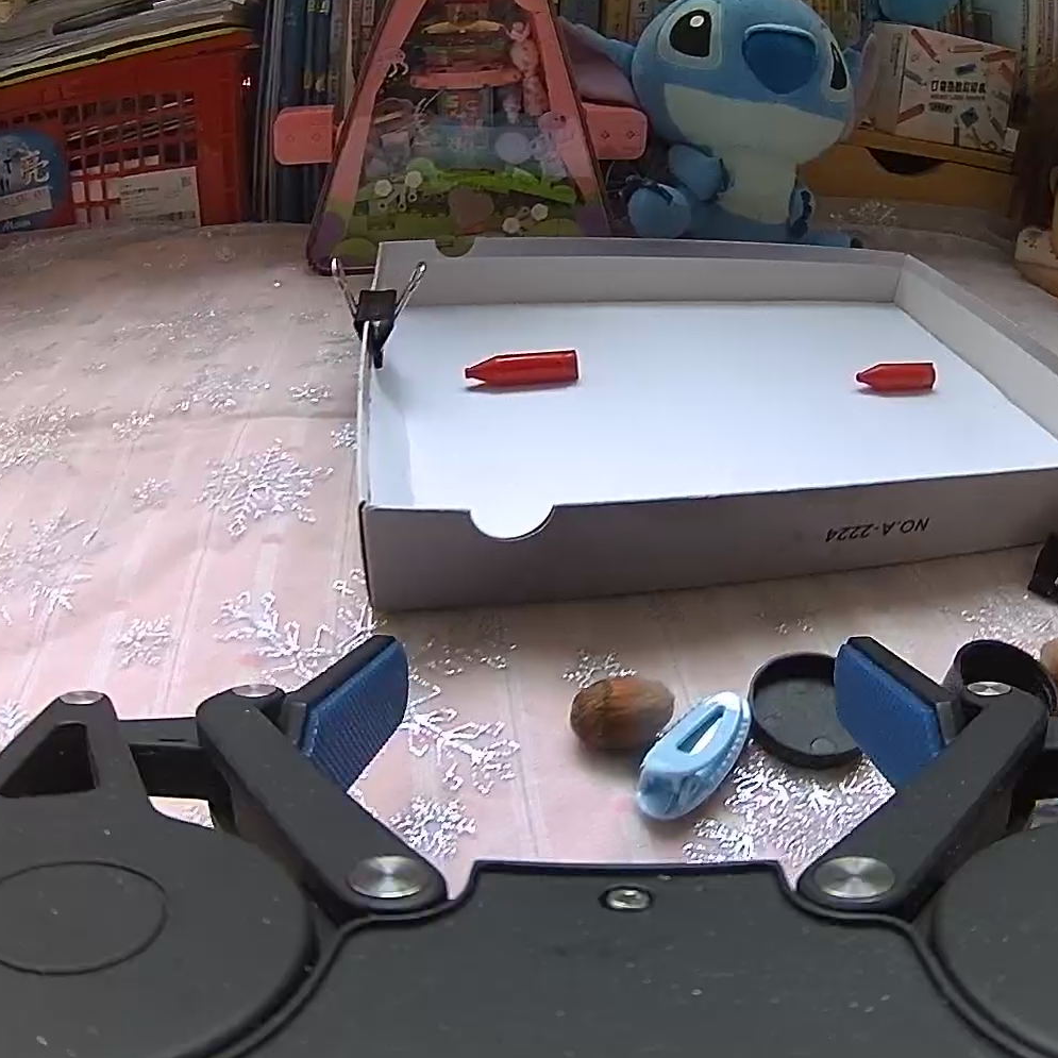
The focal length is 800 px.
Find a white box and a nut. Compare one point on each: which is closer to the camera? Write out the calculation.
White box: pixel (1005, 531), depth ≈ 25.0 cm
Nut: pixel (619, 714), depth ≈ 16.8 cm
Compare the depths: 16.8 < 25.0
Answer: nut
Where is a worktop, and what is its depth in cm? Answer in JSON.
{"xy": [48, 467], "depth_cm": 23.3}
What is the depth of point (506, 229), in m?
0.446
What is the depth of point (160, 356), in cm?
30.8
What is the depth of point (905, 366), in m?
0.348
